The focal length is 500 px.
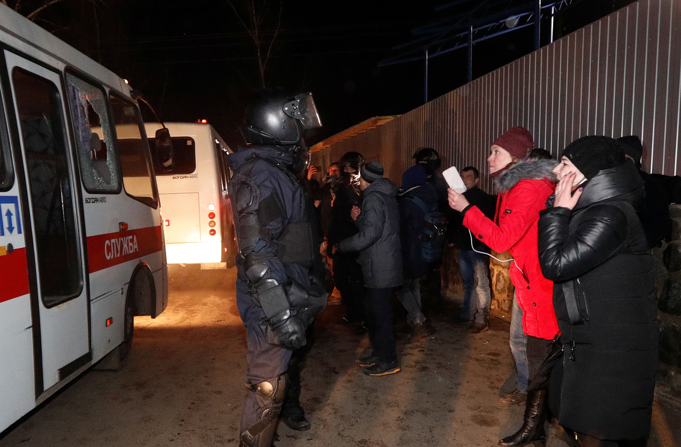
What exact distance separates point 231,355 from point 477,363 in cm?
248

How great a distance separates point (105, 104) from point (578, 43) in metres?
4.80

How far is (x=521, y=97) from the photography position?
647 cm

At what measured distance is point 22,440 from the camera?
3.50 metres

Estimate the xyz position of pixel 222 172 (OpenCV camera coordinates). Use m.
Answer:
(-2.42, -1.06, 10.35)

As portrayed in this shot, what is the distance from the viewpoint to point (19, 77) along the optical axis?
3219 mm

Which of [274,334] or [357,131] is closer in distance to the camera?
[274,334]

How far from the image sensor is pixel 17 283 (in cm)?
288

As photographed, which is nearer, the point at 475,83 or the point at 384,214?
the point at 384,214

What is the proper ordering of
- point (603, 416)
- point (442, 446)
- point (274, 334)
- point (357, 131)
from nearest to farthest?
point (603, 416) → point (274, 334) → point (442, 446) → point (357, 131)

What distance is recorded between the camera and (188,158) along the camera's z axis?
8.98 m

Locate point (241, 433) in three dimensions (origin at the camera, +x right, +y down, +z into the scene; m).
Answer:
(-0.57, 1.21, 2.91)

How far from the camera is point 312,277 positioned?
3.11m

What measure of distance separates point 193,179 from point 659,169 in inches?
276

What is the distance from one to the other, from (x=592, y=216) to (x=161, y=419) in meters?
3.29

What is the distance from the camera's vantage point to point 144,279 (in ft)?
16.7

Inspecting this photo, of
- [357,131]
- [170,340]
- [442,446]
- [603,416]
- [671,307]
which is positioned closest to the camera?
[603,416]

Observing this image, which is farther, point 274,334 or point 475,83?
point 475,83

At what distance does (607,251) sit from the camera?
7.07ft

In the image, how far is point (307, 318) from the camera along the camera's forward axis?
3008 mm

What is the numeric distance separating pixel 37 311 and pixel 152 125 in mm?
6493

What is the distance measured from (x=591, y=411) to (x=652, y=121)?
308 centimetres

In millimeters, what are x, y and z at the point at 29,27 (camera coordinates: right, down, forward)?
(-2111, -1331, 3408)
